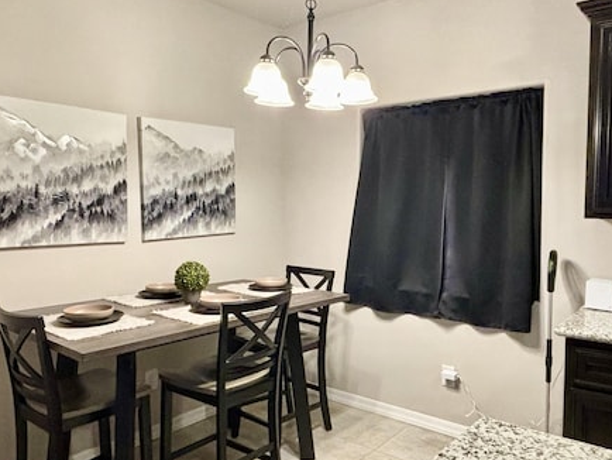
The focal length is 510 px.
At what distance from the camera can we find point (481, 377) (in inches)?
122

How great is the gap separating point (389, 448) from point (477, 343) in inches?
32.9

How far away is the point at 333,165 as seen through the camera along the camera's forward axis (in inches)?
150

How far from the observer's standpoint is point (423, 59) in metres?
3.28

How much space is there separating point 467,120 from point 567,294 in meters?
1.20

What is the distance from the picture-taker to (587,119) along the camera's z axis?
255 cm

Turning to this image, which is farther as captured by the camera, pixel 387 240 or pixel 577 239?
pixel 387 240

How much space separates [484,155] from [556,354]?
48.6 inches

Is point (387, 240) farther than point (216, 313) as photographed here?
Yes

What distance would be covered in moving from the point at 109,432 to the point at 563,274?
2.55 m

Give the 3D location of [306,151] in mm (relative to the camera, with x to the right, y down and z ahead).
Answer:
(10, -611, 3963)

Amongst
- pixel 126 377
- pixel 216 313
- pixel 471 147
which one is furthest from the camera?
pixel 471 147

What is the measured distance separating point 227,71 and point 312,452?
2.60 metres

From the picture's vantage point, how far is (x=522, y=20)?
286 centimetres

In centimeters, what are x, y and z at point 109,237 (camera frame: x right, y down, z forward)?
(-114, 5, 299)

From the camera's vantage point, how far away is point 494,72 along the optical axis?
2.98 metres

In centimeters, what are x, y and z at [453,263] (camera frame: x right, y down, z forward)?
(95, 21, 321)

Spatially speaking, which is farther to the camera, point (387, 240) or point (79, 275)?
point (387, 240)

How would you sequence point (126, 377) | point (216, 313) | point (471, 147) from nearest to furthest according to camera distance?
point (126, 377) < point (216, 313) < point (471, 147)

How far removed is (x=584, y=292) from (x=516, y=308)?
372mm

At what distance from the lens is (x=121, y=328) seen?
2266mm

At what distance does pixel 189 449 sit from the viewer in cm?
250

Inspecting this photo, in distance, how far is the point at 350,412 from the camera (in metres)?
3.59
